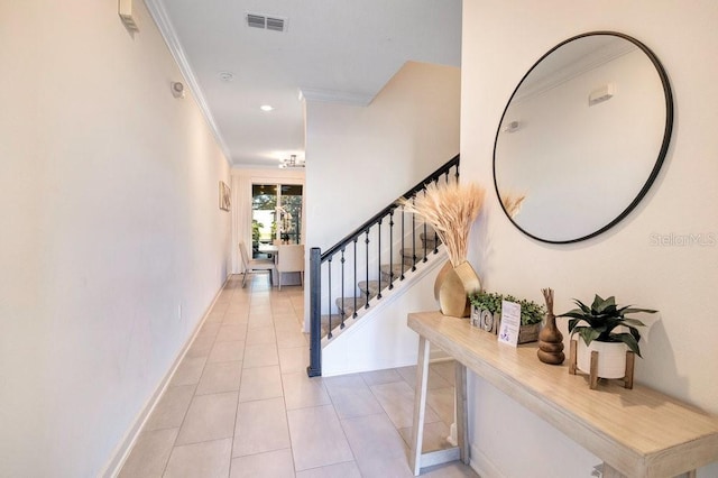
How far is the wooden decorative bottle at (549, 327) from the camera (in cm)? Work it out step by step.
Edges: (551, 288), (550, 365)
Real span ≈ 26.2 cm
Apparent span = sqrt((551 - 550)^2 + (365 - 288)^2) = 77 px
Focal length ≈ 340 px
Depth = focal length * real span / apparent span = 340 * 26.2 / 77 = 115.7 cm
